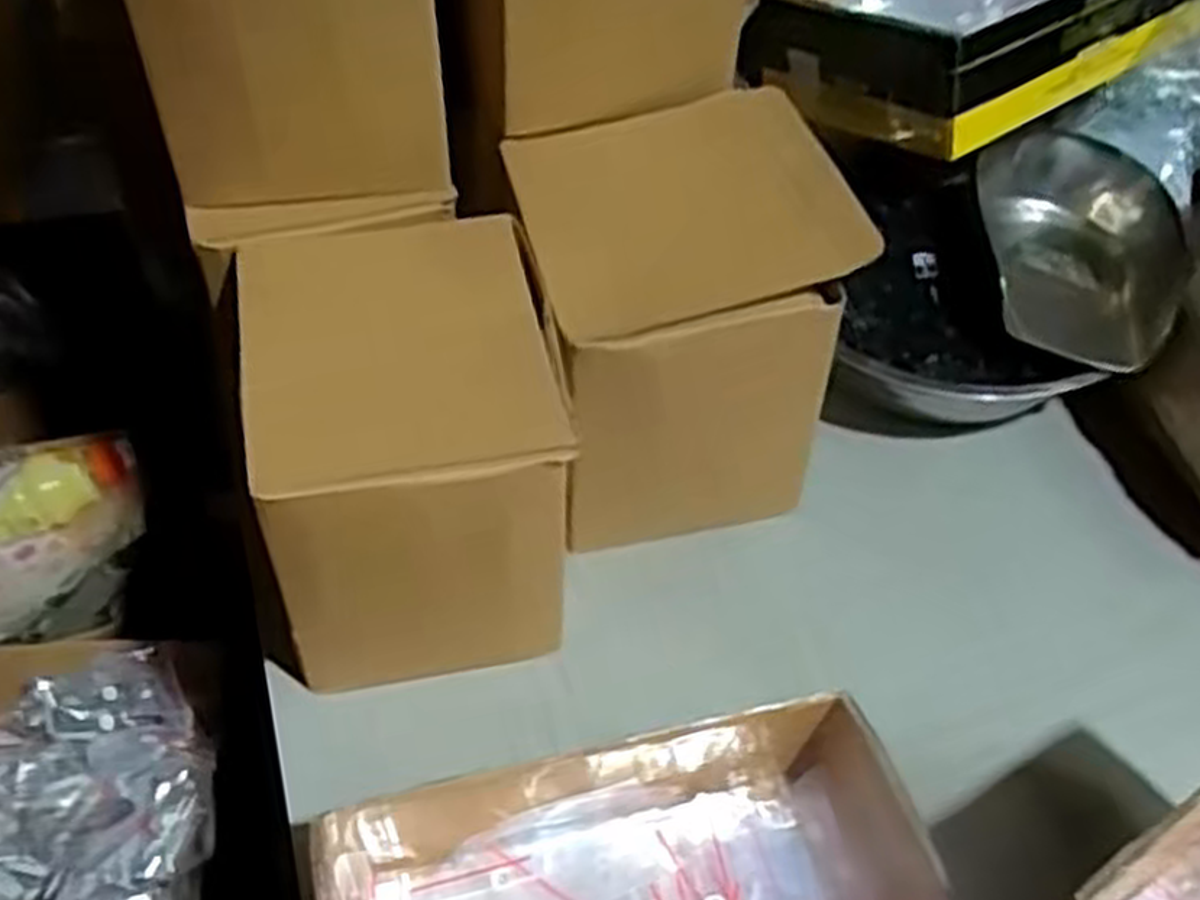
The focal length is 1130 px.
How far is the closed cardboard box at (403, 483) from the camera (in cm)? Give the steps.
Endpoints: (397, 224), (397, 684)
Physical size ~ 24.2 cm
Size in the image = 684 - 224 = 460 px
Depth = focal length * physical size / size in the image = 1130 * 24.2 / 460 = 59.4 cm
